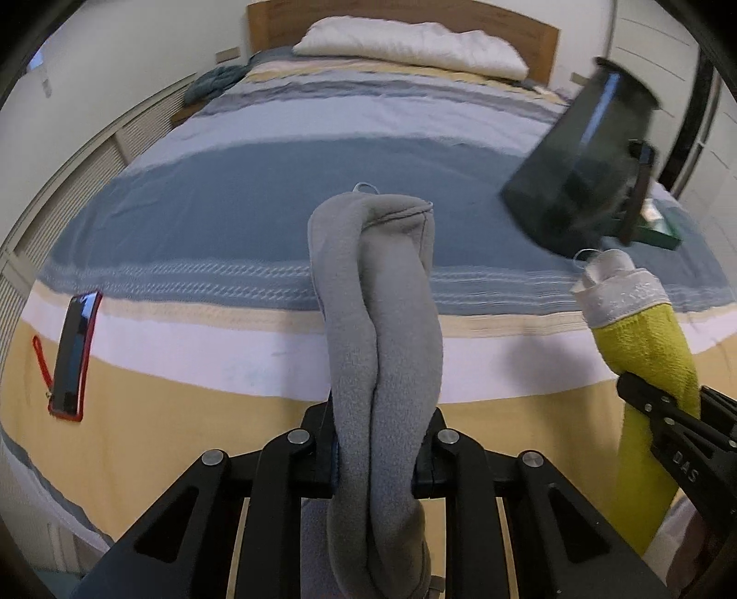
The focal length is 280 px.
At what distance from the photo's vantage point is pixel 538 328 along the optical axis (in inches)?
8.39

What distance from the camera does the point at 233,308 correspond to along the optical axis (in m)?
0.225

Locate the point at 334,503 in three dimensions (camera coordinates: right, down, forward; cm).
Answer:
(-1.1, 6.3, 7.6)

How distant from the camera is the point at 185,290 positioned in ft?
0.775

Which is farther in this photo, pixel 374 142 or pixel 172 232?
pixel 374 142

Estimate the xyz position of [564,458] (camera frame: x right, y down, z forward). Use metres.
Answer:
(0.148, 0.112, 0.154)

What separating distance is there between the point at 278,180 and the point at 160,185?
24.5 centimetres

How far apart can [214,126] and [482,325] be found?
2.262 ft

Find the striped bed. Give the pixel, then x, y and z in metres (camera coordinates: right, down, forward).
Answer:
(184, 377), at (-0.149, 0.055, 0.191)

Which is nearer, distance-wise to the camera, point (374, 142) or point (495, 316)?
point (495, 316)

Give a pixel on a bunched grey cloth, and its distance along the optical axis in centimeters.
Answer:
[375,323], 10.1 centimeters

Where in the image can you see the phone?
(74,355)

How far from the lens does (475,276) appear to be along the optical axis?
241mm

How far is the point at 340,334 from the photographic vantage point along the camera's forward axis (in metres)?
0.096

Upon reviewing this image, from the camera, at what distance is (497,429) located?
6.78 inches

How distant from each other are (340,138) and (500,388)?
16.41 inches

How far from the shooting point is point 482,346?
206 mm

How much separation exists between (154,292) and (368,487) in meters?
0.284

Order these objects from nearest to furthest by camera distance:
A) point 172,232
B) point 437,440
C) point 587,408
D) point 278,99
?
1. point 437,440
2. point 587,408
3. point 172,232
4. point 278,99

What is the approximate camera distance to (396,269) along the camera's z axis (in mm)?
114
